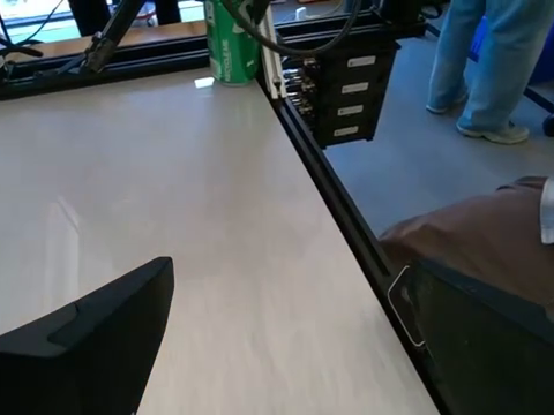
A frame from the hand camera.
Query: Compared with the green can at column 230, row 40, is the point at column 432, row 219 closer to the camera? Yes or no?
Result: Yes
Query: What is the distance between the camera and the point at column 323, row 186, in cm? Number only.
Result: 37.2
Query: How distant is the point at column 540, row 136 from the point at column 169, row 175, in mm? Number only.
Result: 1796
